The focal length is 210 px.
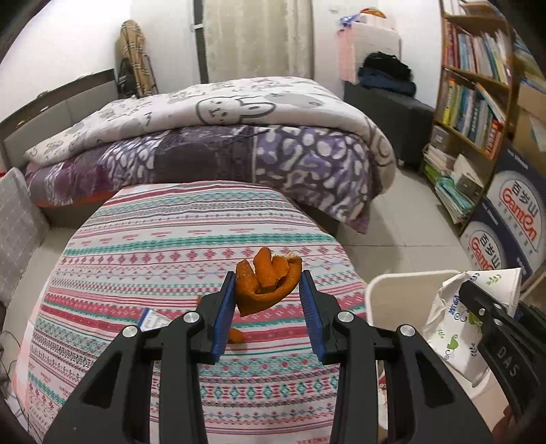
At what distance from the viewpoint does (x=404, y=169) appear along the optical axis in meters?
1.020

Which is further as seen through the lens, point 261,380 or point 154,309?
point 154,309

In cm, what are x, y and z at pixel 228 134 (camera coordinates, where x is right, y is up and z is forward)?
(-9.5, 21.6, 45.6)

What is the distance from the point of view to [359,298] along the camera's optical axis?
24.1 cm

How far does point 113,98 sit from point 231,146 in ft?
7.253

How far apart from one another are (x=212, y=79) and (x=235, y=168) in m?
2.265

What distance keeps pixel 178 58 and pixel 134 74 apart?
0.606 metres

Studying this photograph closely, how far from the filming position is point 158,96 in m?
1.387

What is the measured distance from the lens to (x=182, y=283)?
0.903 feet

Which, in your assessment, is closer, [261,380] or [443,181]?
[261,380]

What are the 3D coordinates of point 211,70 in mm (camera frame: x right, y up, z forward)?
(-670, 1810, 1887)

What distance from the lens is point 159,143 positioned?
1.575 feet

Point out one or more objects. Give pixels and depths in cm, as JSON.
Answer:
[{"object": "purple quilt", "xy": [238, 154], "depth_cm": 45.1}, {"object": "striped cloth", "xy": [171, 239], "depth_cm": 32.5}, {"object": "blue-and-white packet", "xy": [152, 320], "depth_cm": 21.5}, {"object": "bin", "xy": [375, 290], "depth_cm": 26.2}]

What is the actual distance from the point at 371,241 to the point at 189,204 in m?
0.585

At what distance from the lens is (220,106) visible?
467mm

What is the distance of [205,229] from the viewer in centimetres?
34.4

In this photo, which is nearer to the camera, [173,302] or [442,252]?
[173,302]

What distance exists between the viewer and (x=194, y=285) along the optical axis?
27.2 cm
